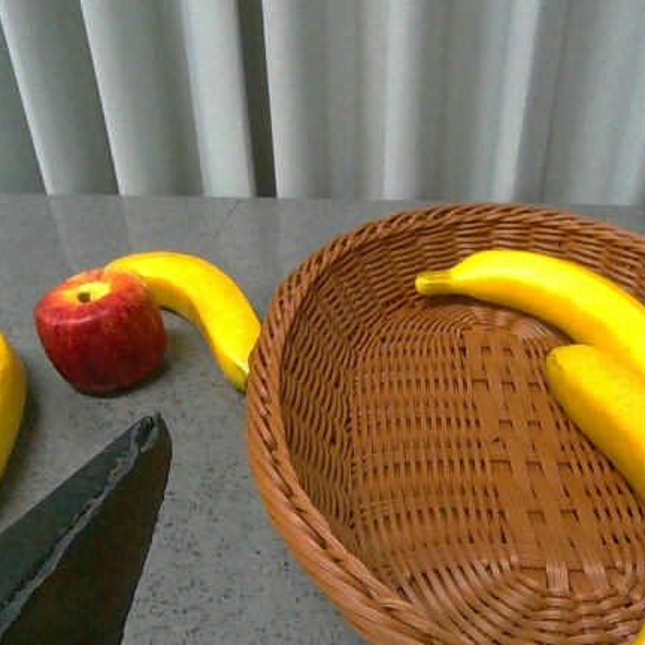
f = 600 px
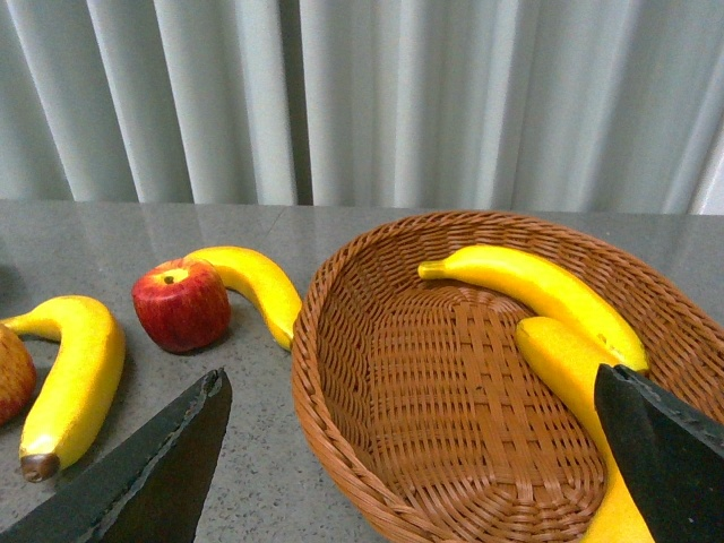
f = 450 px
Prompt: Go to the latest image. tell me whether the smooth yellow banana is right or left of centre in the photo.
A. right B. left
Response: A.

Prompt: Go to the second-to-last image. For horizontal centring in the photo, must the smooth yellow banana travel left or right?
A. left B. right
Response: A.

